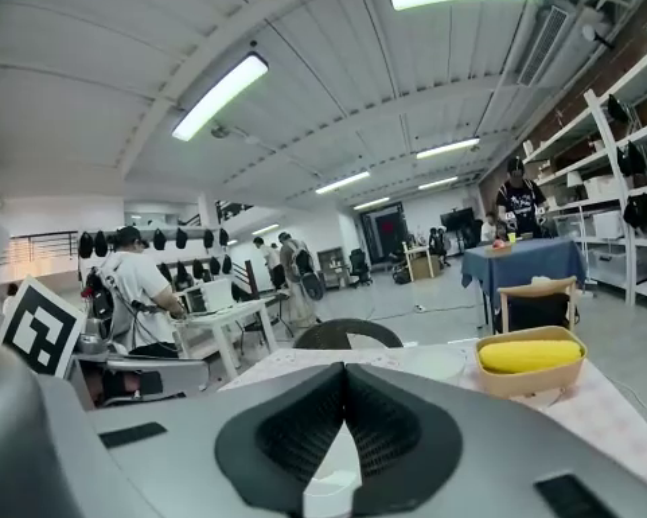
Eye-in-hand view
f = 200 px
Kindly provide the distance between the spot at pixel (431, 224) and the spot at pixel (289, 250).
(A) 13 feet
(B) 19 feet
A
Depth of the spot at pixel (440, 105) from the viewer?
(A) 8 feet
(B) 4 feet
A
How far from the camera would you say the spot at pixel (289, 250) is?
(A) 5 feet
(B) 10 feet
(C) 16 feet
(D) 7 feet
B
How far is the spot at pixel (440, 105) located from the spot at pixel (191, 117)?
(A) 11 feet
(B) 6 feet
A
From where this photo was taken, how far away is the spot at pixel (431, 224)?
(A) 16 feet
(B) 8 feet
A
